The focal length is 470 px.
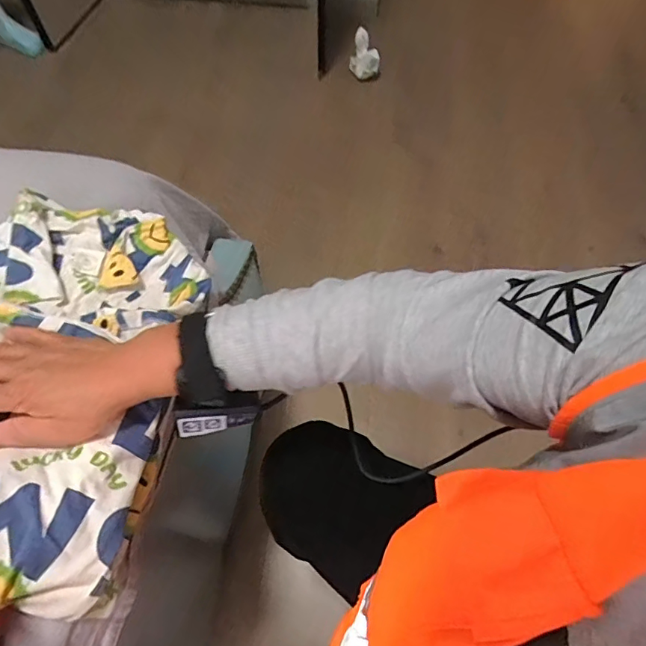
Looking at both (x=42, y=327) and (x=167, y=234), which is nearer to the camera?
(x=42, y=327)

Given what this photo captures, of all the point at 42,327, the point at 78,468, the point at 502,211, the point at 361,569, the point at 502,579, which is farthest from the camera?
the point at 502,211

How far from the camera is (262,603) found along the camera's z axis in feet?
2.58

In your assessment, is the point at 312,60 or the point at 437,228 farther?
the point at 312,60

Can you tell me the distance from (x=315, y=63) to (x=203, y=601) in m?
1.50

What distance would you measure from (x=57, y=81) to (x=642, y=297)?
193.7 cm

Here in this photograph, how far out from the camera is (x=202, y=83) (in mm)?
1677

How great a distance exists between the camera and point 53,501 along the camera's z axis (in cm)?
31.5

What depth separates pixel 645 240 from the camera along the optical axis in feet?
4.27

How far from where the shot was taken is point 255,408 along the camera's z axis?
0.39m

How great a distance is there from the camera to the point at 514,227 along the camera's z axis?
126.6 cm

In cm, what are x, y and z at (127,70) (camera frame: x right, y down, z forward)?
(-69.5, -89.7, 167.2)

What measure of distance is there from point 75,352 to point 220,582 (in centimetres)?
59.2

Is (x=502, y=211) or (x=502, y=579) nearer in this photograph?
(x=502, y=579)

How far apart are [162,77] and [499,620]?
190.4cm

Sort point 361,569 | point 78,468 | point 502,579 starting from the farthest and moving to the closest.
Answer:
point 361,569, point 78,468, point 502,579

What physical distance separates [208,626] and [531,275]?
2.546 ft

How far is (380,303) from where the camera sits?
322mm

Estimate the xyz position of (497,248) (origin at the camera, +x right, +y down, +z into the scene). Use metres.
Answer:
(0.502, -0.214, 1.352)

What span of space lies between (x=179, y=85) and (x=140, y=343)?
163.2 centimetres

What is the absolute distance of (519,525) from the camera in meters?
0.20

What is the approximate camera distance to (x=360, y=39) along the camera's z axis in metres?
1.54

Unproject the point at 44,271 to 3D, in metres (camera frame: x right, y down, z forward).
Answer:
(-0.262, -0.049, 0.442)
